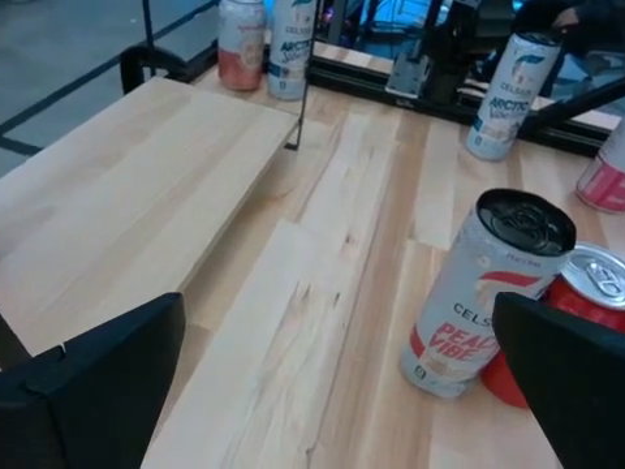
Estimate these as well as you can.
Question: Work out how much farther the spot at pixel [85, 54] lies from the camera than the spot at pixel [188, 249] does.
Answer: 215.9cm

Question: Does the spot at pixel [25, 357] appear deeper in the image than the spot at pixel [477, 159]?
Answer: No

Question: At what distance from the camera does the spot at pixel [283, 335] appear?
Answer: 33.8cm

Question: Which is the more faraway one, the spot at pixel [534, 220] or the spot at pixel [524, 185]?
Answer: The spot at pixel [524, 185]

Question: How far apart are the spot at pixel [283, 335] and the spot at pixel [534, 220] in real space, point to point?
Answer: 20.0cm

